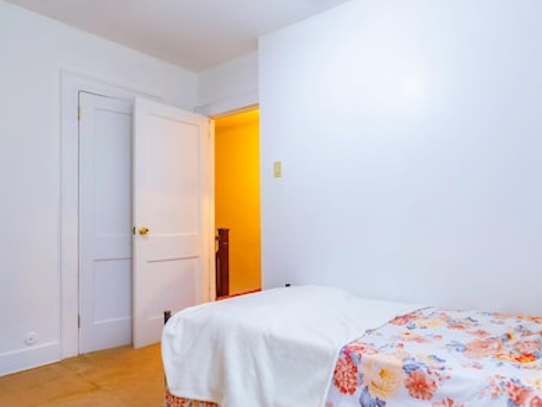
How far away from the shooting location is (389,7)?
7.27 feet

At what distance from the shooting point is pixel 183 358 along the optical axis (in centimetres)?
184

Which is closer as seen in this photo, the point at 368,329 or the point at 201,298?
the point at 368,329

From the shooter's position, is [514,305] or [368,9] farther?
[368,9]

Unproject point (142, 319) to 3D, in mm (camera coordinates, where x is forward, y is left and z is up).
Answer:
(3265, 1021, -951)

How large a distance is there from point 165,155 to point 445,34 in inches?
96.8

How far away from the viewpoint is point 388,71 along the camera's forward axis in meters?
2.21

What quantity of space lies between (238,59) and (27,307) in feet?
8.36

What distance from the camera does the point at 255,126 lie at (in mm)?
5227

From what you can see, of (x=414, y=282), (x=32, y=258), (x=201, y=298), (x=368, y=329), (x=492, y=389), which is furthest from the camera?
(x=201, y=298)

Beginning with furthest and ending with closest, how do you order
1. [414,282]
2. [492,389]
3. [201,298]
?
[201,298]
[414,282]
[492,389]

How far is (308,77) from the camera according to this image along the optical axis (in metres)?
2.66

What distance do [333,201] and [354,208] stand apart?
0.17 metres

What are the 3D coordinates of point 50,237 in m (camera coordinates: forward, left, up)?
(3.00, 1.59, -0.24)

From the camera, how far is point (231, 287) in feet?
17.9

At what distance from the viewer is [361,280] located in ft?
7.67

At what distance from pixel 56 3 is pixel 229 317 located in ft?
8.18

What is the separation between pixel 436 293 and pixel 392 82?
128cm

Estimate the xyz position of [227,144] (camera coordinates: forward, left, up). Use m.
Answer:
(5.56, 0.59, 0.88)

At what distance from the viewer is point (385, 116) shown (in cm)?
223

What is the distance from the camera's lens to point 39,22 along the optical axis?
2.92m

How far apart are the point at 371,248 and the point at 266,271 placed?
3.08ft

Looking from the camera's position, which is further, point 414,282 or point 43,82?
point 43,82
